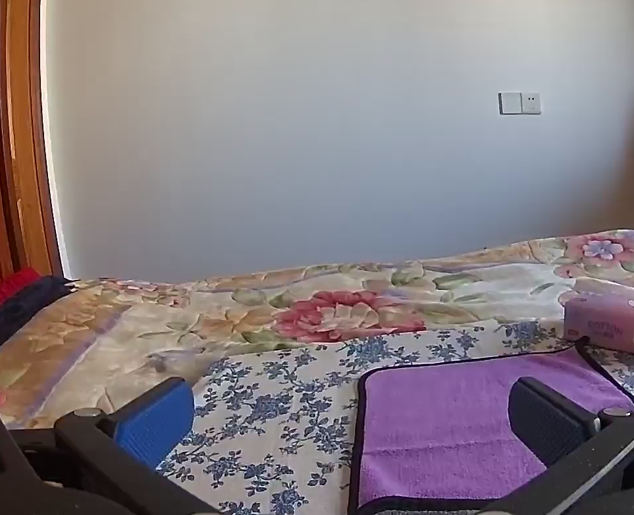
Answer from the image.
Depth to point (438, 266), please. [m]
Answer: 1.08
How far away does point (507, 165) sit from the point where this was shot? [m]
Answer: 1.80
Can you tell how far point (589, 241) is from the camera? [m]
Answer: 1.08
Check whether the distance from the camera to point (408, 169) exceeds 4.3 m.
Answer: no
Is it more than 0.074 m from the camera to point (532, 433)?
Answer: yes
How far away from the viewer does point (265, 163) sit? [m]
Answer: 1.86
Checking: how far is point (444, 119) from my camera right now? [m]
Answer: 1.78
